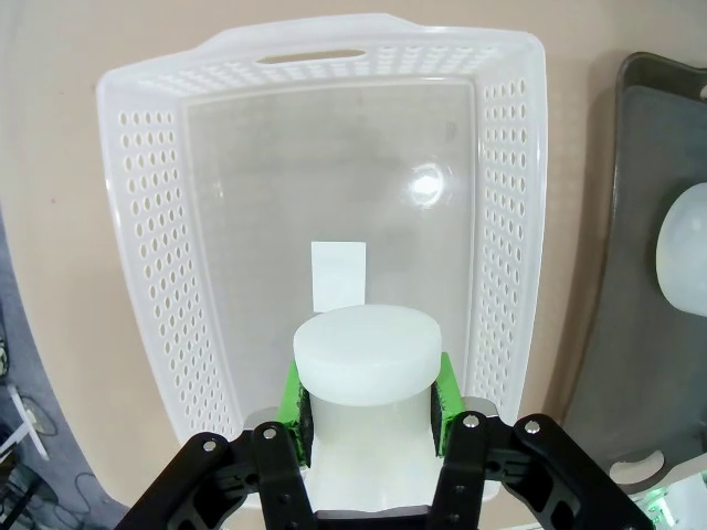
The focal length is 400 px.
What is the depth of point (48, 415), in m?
1.41
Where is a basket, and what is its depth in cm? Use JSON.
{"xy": [383, 131], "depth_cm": 22.7}
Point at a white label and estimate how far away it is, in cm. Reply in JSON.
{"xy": [337, 260], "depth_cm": 25.5}
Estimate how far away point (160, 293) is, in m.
0.21
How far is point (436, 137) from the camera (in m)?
0.23
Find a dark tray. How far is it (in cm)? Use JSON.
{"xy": [639, 400], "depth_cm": 29.6}
